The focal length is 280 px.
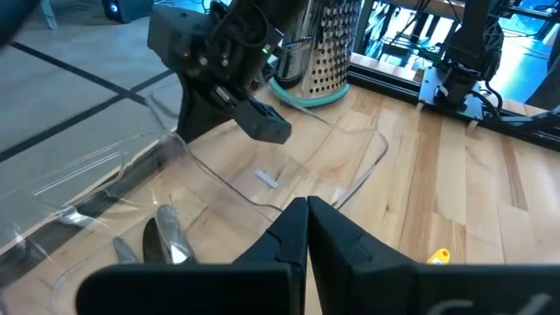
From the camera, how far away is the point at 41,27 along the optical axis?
102.40 inches

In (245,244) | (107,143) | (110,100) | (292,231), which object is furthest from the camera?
(110,100)

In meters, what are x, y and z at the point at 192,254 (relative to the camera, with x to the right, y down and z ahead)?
(-0.094, 0.099, 0.298)

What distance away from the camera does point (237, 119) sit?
0.24 m

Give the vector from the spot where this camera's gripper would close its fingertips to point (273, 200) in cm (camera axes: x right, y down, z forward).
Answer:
(-2.1, 3.3, 25.7)

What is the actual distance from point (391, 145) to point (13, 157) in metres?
1.86

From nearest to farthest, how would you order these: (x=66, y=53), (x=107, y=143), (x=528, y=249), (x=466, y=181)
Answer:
(x=528, y=249), (x=466, y=181), (x=107, y=143), (x=66, y=53)

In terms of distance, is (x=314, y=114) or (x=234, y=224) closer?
(x=234, y=224)

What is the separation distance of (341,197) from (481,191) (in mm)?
226

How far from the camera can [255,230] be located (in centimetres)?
33.0

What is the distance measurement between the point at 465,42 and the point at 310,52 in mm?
278

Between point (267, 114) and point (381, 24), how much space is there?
274.5 centimetres

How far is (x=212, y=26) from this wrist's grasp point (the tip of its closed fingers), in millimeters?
189

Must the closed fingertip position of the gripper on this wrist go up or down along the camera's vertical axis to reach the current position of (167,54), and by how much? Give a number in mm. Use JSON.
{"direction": "up", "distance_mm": 103}

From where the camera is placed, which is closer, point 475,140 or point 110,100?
point 475,140

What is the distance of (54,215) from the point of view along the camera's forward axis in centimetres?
29.8

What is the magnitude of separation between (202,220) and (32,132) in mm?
1857

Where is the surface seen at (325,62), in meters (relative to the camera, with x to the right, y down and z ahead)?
(0.074, -0.167, 0.486)

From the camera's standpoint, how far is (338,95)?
0.54 m

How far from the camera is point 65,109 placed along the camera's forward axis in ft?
5.85

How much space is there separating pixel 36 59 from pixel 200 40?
2.78 meters

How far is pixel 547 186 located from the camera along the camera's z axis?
450 millimetres

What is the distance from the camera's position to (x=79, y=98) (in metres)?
1.88

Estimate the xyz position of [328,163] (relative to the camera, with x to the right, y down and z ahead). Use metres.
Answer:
(0.071, 0.005, 0.432)

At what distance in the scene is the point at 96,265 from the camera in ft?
0.91

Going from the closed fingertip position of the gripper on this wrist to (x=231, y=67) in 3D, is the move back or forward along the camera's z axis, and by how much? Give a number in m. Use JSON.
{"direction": "forward", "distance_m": 0.142}

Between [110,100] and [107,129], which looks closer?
[107,129]
